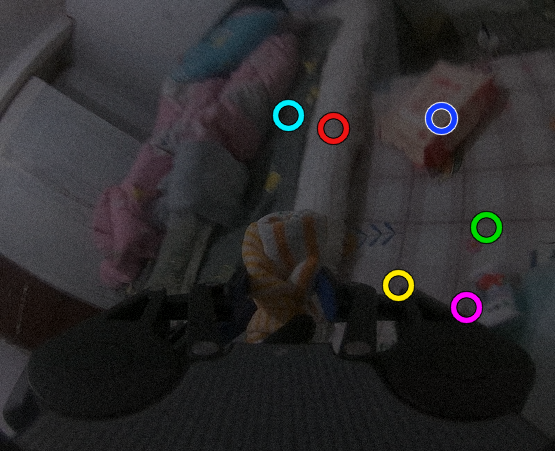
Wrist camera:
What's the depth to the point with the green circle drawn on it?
233 mm
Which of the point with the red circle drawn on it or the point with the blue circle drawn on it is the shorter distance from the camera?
The point with the blue circle drawn on it
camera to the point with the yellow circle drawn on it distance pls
292 mm
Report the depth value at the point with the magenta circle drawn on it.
216 mm
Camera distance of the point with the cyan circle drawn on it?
694 mm
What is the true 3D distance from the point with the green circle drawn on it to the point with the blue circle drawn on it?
157 mm
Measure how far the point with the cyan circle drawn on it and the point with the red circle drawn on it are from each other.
296 mm
